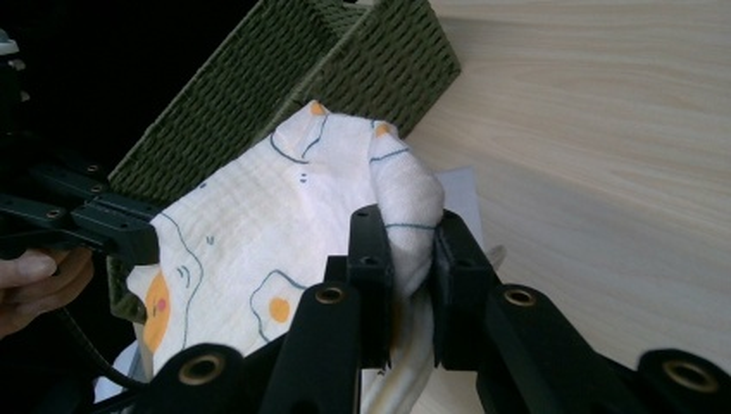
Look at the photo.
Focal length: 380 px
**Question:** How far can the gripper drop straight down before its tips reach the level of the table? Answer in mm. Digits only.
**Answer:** 176

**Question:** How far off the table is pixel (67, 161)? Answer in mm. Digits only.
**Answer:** 217

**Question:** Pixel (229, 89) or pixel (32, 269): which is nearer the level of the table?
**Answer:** pixel (229, 89)

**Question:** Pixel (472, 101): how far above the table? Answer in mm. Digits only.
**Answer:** 0

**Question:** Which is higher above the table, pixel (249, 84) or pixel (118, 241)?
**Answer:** pixel (118, 241)

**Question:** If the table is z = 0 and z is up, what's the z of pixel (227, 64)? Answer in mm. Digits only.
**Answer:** 101

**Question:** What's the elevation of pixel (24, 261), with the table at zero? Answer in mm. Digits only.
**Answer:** 211

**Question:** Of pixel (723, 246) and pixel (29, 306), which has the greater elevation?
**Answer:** pixel (29, 306)

